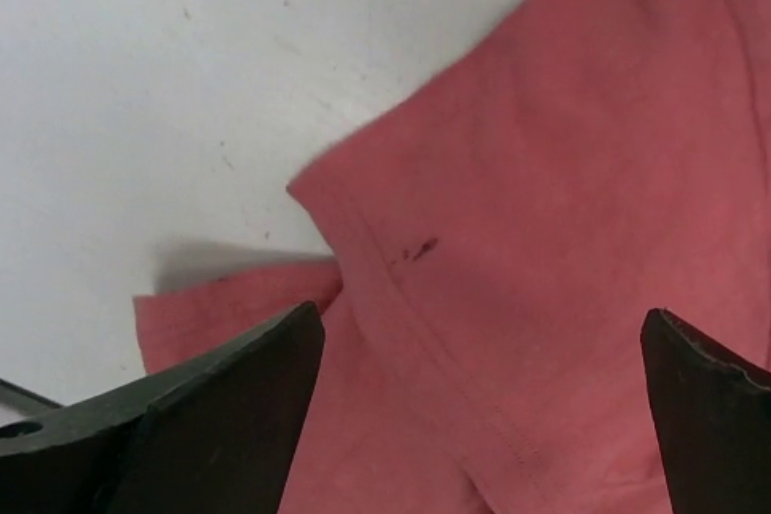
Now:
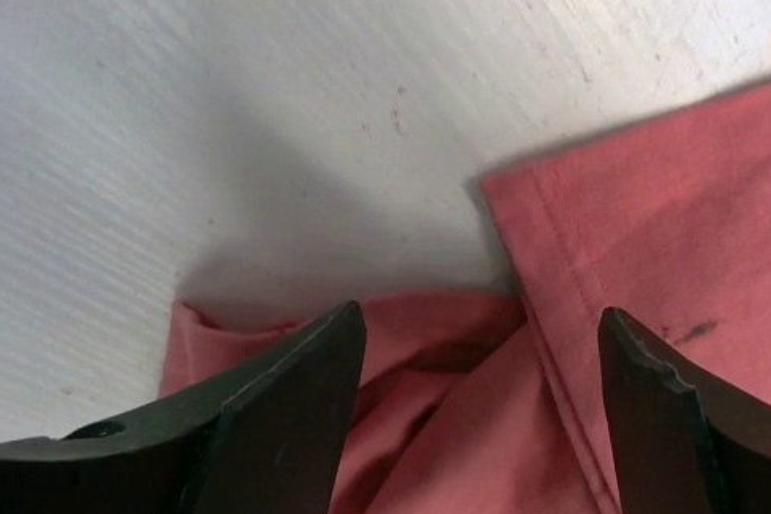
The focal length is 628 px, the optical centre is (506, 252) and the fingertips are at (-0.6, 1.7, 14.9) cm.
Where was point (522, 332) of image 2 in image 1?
[344, 285]
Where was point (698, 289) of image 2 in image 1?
[421, 218]
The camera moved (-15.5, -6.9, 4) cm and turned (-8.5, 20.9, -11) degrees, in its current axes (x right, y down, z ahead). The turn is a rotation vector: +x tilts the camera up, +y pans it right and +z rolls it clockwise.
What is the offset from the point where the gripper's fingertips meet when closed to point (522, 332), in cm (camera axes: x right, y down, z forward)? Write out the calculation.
Same point in image 1: (344, 285)
Lens distortion: small
Corrected for the turn = (344, 285) rotated by (8.5, -20.9, 11) degrees = (65, 125)
Disparity in x = 65 - 522 = -457 px
Pixels from centre = 65 - 506 = -441 px
Depth = (focal length · move right - pixels from centre · move ahead) / disparity = (628 · (-15.5) - (-441) · 4) / (-457) = (-9734 - (-1764)) / (-457) = -7970 / (-457) = 17.4 cm
Right of the camera = (x - centre x) · depth / focal length = (522 - 506) · 17.4 / 628 = 0.4 cm
Down from the camera = (y - centre y) · depth / focal length = (332 - 252) · 17.4 / 628 = 2.2 cm
From the fingertips = (right, down, depth) - fingertips = (0.4, 2.2, 17.4) - (-0.6, 1.7, 14.9) = (1.0, 0.5, 2.5) cm
Would the fingertips close on that exact spot? no
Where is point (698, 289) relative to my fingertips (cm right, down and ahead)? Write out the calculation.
Same point in image 1: (421, 218)
Lens distortion: small
Corrected for the turn = (421, 218) rotated by (8.5, -20.9, 11) degrees = (179, 70)
Disparity in x = 179 - 698 = -519 px
Pixels from centre = 179 - 506 = -327 px
Depth = (focal length · move right - pixels from centre · move ahead) / disparity = (628 · (-15.5) - (-327) · 4) / (-519) = (-9734 - (-1308)) / (-519) = -8426 / (-519) = 16.2 cm
Right of the camera = (x - centre x) · depth / focal length = (698 - 506) · 16.2 / 628 = 5.0 cm
Down from the camera = (y - centre y) · depth / focal length = (289 - 252) · 16.2 / 628 = 1.0 cm
From the fingertips = (right, down, depth) - fingertips = (5.0, 1.0, 16.2) - (-0.6, 1.7, 14.9) = (5.6, -0.7, 1.3) cm
Would the fingertips close on that exact spot? no
